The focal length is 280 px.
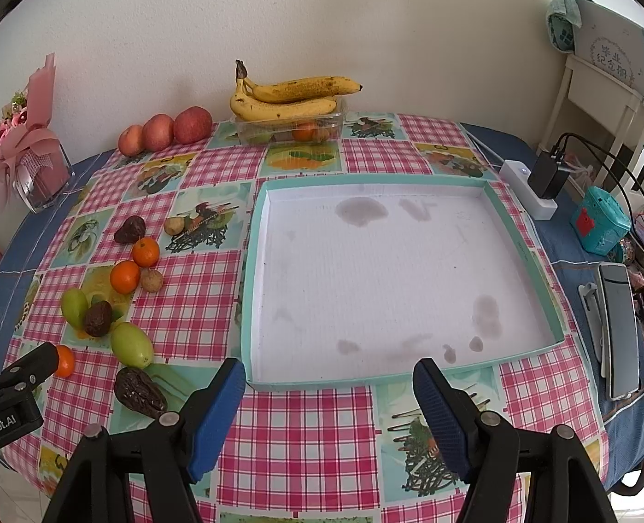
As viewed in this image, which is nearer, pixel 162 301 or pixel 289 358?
pixel 289 358

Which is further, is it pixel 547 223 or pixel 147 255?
pixel 547 223

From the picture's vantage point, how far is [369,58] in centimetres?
44.5

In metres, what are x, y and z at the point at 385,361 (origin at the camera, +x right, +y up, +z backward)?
(0.053, -0.083, -0.222)

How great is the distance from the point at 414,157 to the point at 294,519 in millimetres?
467

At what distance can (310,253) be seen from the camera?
0.959ft

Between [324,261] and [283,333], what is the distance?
8.6 centimetres

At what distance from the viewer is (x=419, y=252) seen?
0.950 feet

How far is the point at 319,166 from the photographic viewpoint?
38.6 cm

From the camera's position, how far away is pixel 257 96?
411 mm

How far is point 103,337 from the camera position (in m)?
0.238

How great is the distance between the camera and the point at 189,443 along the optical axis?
5.9 centimetres

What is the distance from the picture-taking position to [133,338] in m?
0.205

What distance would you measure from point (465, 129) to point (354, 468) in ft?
1.989

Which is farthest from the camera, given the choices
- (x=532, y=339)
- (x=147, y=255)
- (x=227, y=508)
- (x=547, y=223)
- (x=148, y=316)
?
(x=547, y=223)

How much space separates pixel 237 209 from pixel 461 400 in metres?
0.333

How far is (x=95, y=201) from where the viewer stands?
396mm

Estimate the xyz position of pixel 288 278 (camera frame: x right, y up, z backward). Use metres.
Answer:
(-0.033, -0.016, -0.274)

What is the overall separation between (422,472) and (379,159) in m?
0.391

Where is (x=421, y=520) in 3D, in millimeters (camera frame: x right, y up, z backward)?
(74, -188, -132)

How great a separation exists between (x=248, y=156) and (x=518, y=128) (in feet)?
2.037

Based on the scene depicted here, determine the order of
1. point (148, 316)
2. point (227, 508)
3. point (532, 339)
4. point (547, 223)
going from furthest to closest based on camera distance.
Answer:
point (547, 223), point (148, 316), point (532, 339), point (227, 508)

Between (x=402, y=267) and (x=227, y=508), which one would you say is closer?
(x=227, y=508)
